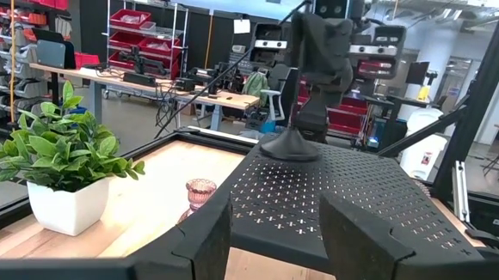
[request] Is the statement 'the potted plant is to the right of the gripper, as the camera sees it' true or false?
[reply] false
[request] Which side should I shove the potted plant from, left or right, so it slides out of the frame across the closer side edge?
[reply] right
